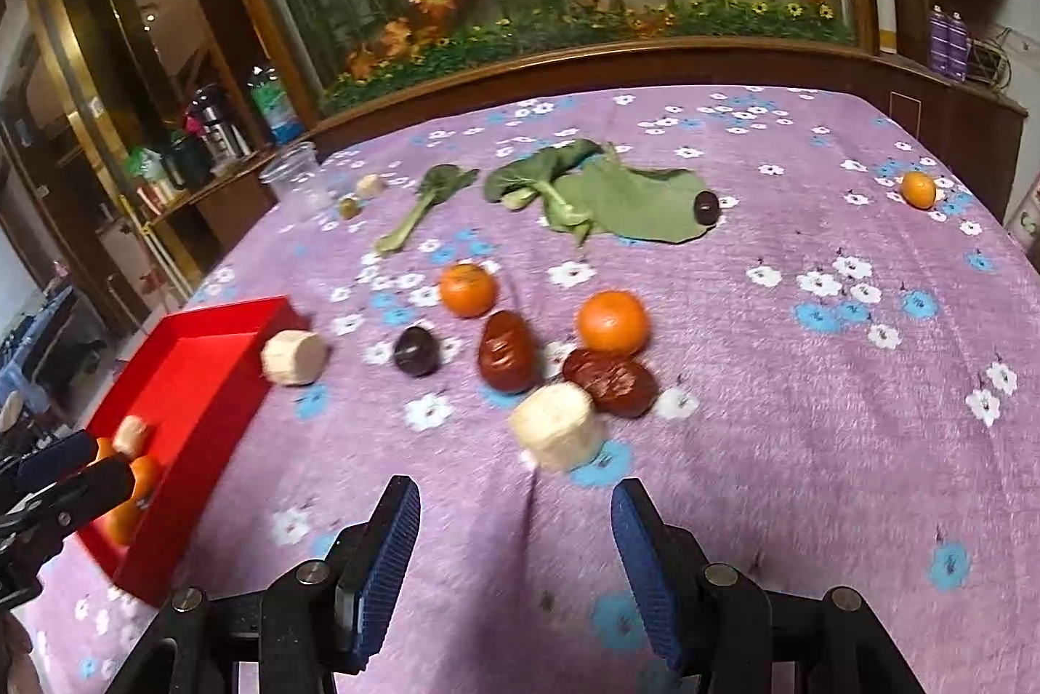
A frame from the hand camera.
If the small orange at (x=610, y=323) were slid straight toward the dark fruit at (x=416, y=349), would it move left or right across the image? left
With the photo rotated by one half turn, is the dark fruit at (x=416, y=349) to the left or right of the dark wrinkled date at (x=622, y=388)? right
